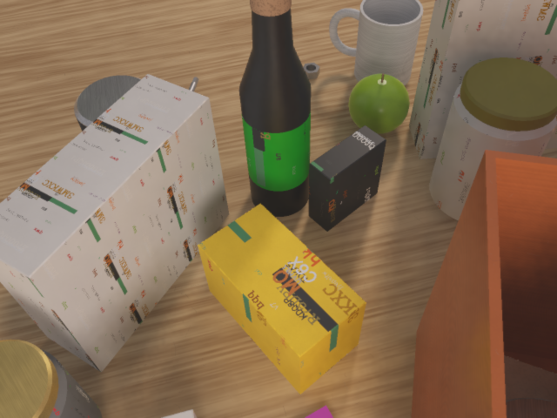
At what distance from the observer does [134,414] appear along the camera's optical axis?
42.7 centimetres

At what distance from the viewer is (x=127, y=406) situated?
0.431 meters

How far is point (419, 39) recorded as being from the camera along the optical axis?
715 mm

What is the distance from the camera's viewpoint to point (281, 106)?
1.416ft

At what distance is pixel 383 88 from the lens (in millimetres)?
566

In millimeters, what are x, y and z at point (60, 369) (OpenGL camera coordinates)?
(-144, -106, -358)

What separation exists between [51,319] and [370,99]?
367 millimetres

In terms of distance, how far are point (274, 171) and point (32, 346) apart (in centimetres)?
24.1

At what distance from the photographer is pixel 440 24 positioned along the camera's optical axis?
483 mm

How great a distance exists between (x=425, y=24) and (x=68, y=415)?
637 mm

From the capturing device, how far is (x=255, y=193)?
532 mm

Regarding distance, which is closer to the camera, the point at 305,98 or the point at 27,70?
the point at 305,98

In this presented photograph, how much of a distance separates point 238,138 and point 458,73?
244mm

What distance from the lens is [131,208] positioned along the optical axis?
15.54 inches

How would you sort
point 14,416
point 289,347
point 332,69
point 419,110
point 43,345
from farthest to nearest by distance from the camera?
1. point 332,69
2. point 419,110
3. point 43,345
4. point 289,347
5. point 14,416

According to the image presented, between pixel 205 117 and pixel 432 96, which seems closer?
pixel 205 117

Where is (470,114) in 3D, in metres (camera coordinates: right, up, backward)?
(0.157, 0.077, -0.445)
